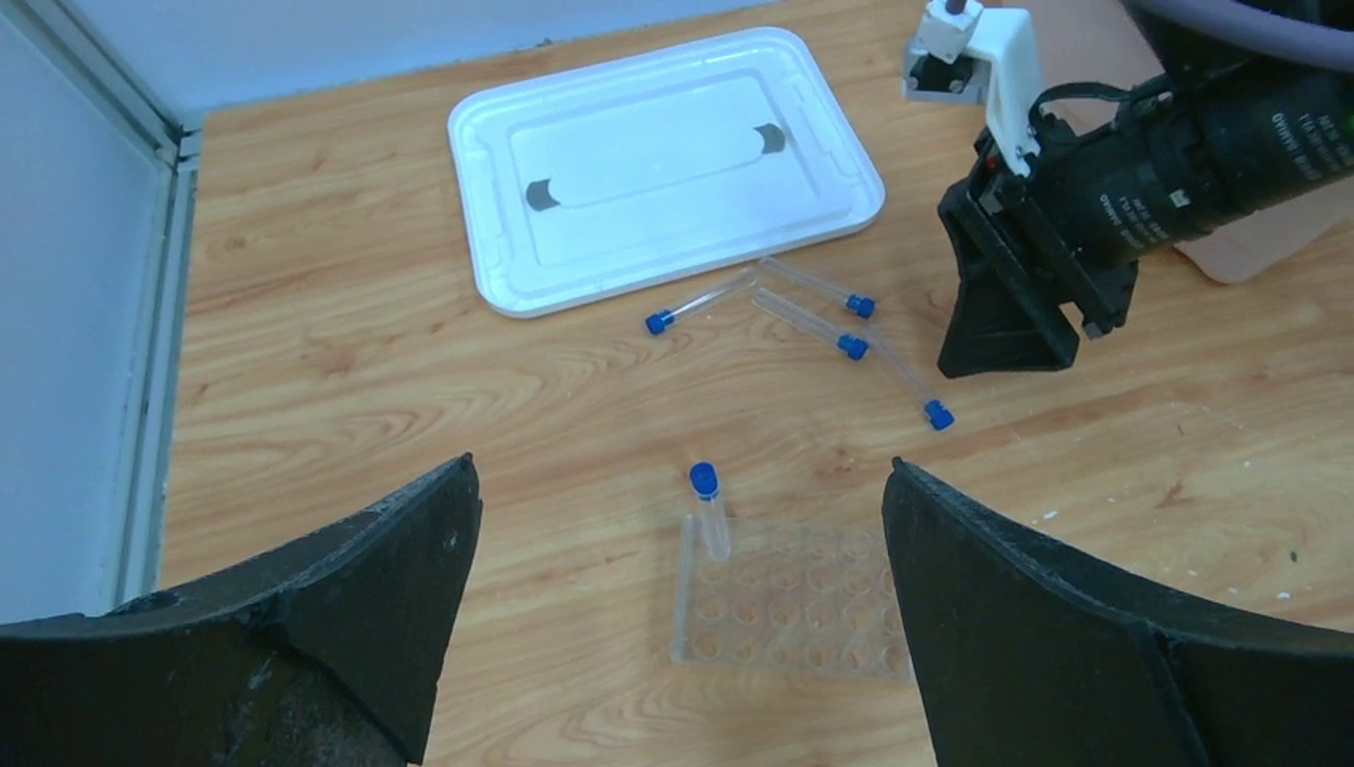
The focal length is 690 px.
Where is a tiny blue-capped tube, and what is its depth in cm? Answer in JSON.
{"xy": [660, 320], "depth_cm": 45.8}
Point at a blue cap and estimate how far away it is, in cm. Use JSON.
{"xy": [942, 419], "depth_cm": 42.3}
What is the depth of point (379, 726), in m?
0.098
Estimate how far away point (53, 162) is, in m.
0.482
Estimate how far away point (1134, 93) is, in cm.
27.7
